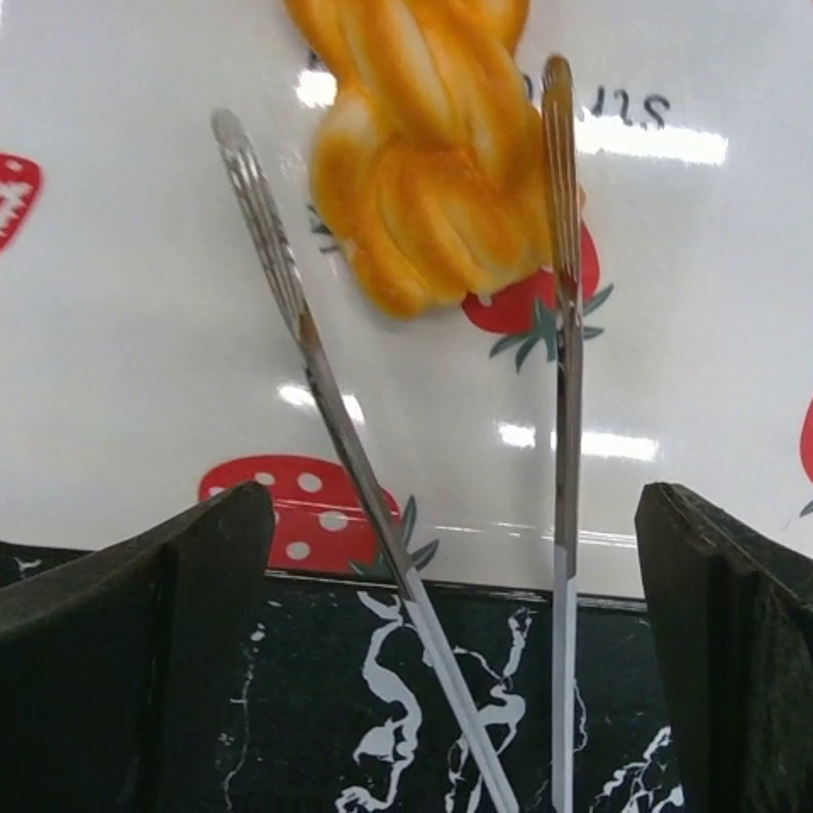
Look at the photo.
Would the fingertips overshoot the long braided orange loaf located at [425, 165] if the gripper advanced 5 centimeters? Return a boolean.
false
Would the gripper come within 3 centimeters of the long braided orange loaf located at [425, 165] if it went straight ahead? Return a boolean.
true
